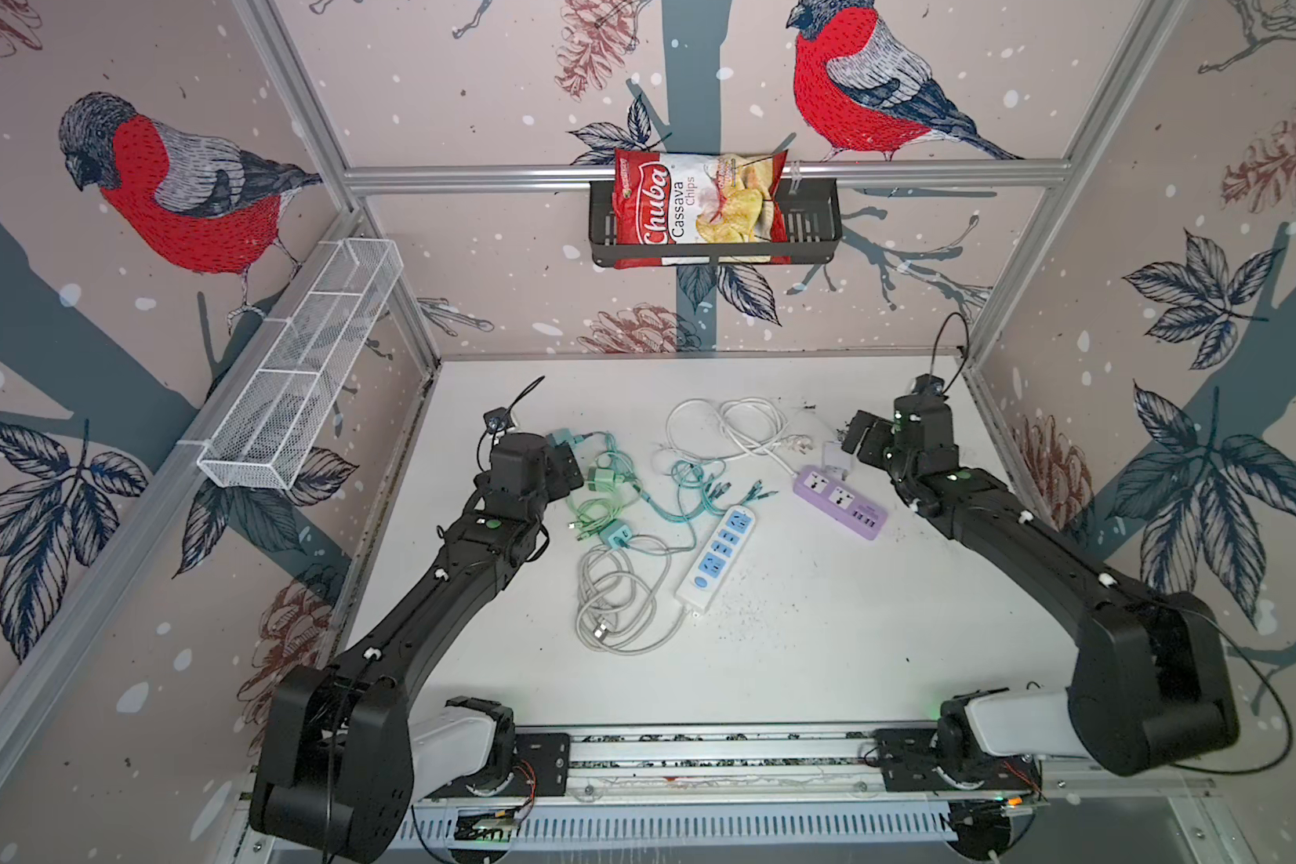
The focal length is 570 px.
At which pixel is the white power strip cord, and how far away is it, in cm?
(742, 426), 111.1 cm
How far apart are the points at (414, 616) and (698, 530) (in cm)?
55.1
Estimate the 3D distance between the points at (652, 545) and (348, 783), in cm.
58.0
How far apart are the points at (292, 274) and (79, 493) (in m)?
0.423
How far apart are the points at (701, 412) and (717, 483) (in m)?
0.166
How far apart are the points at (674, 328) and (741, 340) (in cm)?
15.6
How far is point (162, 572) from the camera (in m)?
0.649
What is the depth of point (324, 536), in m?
0.919
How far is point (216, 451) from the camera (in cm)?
65.8
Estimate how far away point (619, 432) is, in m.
1.104
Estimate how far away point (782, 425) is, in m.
1.107
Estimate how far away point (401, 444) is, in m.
1.160
